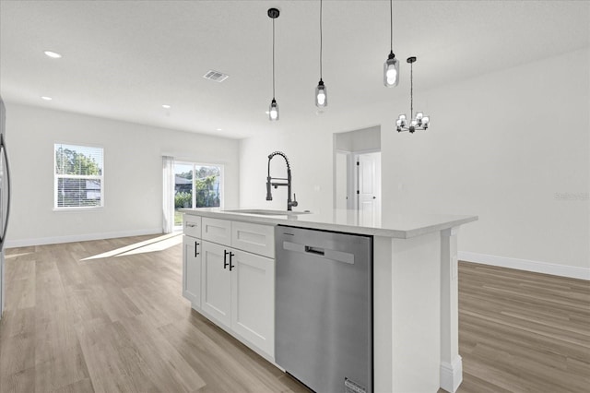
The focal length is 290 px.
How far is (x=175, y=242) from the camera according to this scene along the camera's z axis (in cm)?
589

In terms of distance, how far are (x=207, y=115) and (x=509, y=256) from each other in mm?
5853

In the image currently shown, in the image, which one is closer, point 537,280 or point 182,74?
point 537,280

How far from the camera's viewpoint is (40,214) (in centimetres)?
552

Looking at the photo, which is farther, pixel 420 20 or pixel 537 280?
pixel 537 280

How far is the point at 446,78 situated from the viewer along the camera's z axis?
13.6 feet

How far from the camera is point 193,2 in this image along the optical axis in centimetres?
249

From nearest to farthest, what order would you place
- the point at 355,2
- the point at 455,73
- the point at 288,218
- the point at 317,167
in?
the point at 288,218, the point at 355,2, the point at 455,73, the point at 317,167

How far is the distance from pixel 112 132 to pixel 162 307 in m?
5.34

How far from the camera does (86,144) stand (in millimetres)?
6020

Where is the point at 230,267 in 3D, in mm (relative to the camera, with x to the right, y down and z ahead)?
(-440, 483, 1928)

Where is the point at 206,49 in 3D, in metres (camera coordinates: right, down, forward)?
(-1.04, -1.71, 3.32)

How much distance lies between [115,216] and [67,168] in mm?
1331

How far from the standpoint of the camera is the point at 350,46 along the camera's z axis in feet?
10.6

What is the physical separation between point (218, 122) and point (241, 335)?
5688 mm

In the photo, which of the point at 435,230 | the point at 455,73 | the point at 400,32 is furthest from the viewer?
the point at 455,73

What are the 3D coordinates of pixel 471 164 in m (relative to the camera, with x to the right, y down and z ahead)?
(2.55, -0.46, 4.12)

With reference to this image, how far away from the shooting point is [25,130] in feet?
17.6

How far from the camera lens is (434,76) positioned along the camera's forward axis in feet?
13.2

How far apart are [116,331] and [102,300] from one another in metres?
0.81

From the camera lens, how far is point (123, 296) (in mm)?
2828

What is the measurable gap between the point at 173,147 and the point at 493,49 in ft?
22.3
